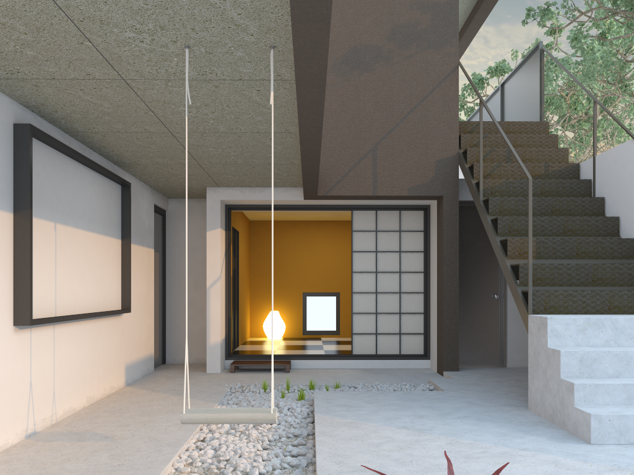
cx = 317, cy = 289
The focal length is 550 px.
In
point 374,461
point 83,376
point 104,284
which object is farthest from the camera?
point 104,284

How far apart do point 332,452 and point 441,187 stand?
3.91 meters

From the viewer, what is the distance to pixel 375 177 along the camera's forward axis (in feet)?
20.1

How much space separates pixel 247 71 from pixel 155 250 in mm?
4221

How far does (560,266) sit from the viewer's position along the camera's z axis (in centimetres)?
444

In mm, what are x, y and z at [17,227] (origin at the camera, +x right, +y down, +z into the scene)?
(-1896, -387, 3456)

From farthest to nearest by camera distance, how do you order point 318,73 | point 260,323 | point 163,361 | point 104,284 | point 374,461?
point 260,323
point 163,361
point 104,284
point 374,461
point 318,73

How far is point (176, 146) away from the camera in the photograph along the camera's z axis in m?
4.58

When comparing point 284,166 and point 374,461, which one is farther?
point 284,166

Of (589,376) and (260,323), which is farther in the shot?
(260,323)

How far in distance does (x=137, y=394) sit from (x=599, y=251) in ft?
14.2

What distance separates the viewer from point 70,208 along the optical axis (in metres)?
4.23

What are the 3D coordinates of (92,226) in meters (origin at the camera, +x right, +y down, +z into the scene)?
(-1.92, -0.53, 4.67)

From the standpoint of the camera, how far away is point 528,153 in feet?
19.4

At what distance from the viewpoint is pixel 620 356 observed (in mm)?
3660

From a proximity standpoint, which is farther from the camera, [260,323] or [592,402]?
[260,323]

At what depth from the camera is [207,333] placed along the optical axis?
21.1ft

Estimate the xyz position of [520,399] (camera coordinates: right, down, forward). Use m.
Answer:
(1.70, 0.93, 4.58)

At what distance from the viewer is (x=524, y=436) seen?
11.2ft

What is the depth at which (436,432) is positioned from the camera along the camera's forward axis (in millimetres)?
3544

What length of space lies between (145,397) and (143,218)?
2.17m

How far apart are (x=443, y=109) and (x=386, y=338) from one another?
280 centimetres

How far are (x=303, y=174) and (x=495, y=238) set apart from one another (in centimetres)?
183
